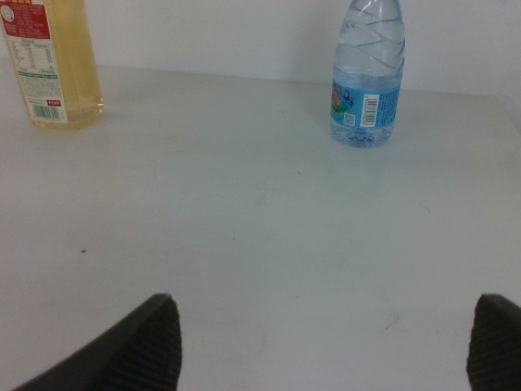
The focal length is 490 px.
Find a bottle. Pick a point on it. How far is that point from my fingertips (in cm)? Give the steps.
Where the fingertips would meet: at (326, 330), depth ≈ 11.9 cm
Bottle: at (369, 61), depth ≈ 44.0 cm
Ahead = object depth - fingertip depth = 44.0 - 11.9 = 32.1 cm
Right of the fingertips ≈ 5.9 cm
Down from the fingertips ≈ -15.4 cm
Total distance = √(ahead² + right² + down²) = √(32.1² + 5.9² + (-15.4)²) = 36.1 cm
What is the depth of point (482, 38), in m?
0.577
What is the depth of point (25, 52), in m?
0.432
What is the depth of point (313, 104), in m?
0.567
